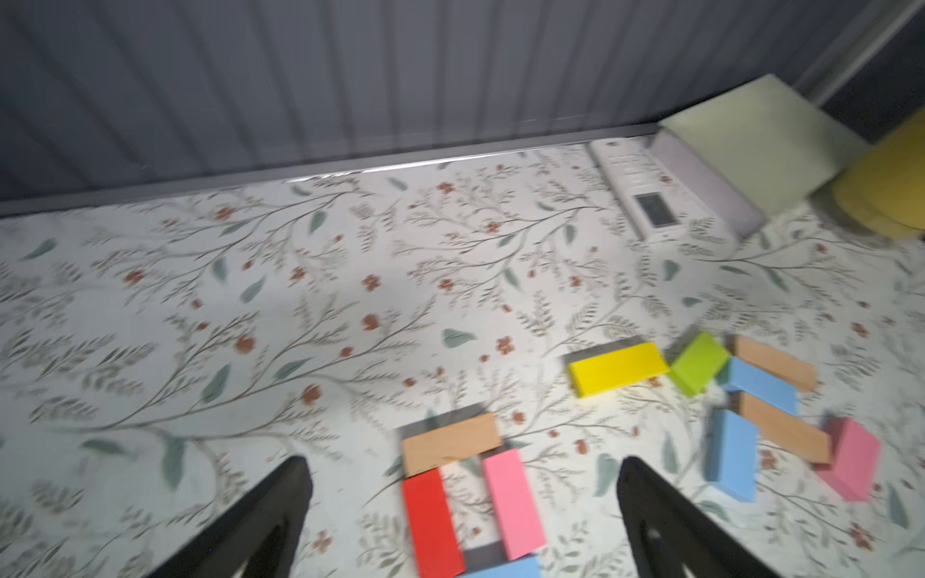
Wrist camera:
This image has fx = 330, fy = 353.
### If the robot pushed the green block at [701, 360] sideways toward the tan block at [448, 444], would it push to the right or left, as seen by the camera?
Left

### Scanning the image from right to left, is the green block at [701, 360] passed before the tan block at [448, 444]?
Yes

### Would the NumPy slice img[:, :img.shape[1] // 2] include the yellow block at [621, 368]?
No

